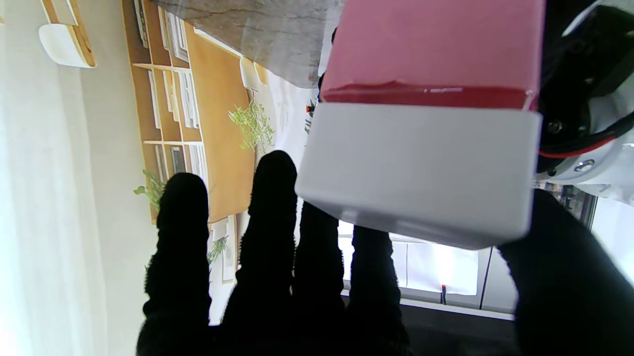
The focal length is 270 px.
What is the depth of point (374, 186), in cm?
7.6
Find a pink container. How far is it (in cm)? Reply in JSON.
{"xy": [436, 45], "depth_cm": 7.8}
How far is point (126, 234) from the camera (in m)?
0.34
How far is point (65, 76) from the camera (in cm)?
30.2
